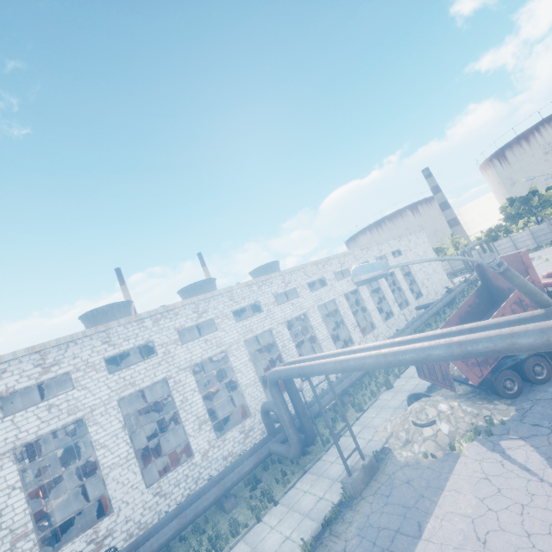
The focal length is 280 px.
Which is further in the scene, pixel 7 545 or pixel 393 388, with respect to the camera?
pixel 393 388

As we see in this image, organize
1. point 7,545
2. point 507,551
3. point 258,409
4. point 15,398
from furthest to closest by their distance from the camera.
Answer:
point 15,398 → point 258,409 → point 7,545 → point 507,551

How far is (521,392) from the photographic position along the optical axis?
1248 cm

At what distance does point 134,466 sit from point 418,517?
14304mm

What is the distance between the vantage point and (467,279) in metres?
42.4

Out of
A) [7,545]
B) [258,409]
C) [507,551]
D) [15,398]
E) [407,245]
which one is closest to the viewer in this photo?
[507,551]

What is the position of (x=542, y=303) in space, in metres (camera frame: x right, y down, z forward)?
(6.15, 0.63, 6.36)

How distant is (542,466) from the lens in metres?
8.80

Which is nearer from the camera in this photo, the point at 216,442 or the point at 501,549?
the point at 501,549

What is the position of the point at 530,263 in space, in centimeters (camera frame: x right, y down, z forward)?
(1221, -60, 1323)

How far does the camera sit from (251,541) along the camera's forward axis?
430 inches

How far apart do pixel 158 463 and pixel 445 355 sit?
19516 millimetres

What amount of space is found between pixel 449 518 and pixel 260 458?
364 inches

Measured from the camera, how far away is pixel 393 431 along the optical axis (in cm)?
1377

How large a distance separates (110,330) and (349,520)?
1558 cm

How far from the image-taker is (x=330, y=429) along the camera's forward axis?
450 inches

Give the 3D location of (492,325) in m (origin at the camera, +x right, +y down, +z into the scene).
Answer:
(5.57, 1.27, 7.09)

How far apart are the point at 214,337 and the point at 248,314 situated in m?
23.2

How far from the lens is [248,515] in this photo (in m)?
12.5

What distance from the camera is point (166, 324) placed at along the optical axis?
18.9 meters

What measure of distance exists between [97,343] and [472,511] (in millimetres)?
18627

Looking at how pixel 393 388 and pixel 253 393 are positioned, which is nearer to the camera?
pixel 393 388

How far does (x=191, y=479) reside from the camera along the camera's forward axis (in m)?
16.6
